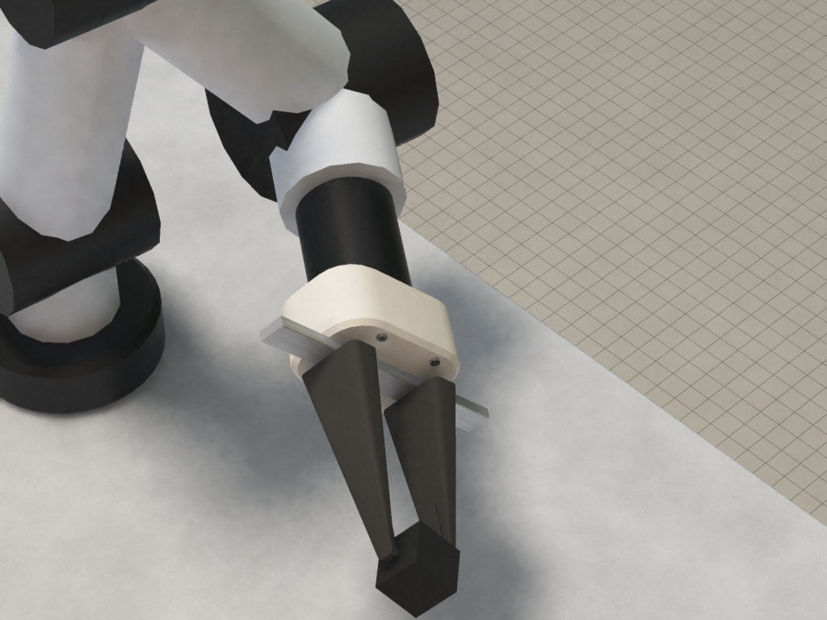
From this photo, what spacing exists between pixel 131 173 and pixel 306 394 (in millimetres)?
157

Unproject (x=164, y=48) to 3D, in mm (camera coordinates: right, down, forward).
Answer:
(-109, -115, 1093)

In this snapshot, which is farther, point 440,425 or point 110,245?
point 110,245

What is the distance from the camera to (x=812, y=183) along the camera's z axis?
2.38m

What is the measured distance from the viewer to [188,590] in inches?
48.34

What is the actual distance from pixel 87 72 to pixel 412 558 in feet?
0.85

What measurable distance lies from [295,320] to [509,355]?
0.26m

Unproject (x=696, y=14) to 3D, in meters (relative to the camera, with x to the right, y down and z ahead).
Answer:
(0.291, -0.305, 2.562)

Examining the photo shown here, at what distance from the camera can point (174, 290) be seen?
54.13 inches

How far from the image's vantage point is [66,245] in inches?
48.82

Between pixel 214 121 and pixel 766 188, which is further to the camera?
pixel 766 188

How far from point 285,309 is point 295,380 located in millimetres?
222

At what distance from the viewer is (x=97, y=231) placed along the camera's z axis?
4.091 feet

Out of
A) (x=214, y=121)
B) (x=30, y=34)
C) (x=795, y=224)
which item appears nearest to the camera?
(x=30, y=34)

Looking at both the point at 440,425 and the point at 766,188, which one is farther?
the point at 766,188

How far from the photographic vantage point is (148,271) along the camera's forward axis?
1339mm

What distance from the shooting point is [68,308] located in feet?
4.21

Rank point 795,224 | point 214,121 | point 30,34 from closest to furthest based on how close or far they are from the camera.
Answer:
point 30,34, point 214,121, point 795,224

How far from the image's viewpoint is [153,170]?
144.4 centimetres

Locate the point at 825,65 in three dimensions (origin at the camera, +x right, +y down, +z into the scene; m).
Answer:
(0.414, -0.246, 2.503)

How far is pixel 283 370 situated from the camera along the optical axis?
4.368 ft

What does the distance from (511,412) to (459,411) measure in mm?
177

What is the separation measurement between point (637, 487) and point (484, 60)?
128.6cm
